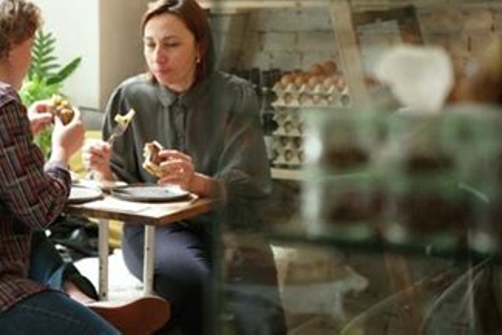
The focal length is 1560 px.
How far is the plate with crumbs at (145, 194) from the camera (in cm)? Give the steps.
Edges: (110, 193), (189, 193)
Real size: about 17.6 cm
Size in pixels = 189 - 110 = 79 px
Distance from the camera = focal length * real size / size in pixels = 1560 * 17.6 / 79 = 347.5 cm
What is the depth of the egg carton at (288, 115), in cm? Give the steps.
Edges: (273, 115), (299, 114)
Real size: about 3.4 cm
Size in pixels = sqrt((299 - 273)^2 + (115 - 114)^2) = 26 px
Distance from the camera = focal length * real size / size in pixels = 1560 * 3.4 / 26 = 204.0 cm
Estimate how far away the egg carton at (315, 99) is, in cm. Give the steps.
Edges: (272, 101), (349, 100)
Real size: about 9.6 cm
Size in pixels = sqrt((349 - 272)^2 + (101 - 100)^2) = 77 px
Distance from the camera = focal length * real size / size in pixels = 1560 * 9.6 / 77 = 194.5 cm
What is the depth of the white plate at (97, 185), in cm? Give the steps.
Edges: (72, 182), (127, 185)
Real size: about 12.6 cm
Size in pixels = sqrt((127 - 72)^2 + (185 - 182)^2) = 55 px
Distance from the camera = focal length * real size / size in pixels = 1560 * 12.6 / 55 = 357.4 cm
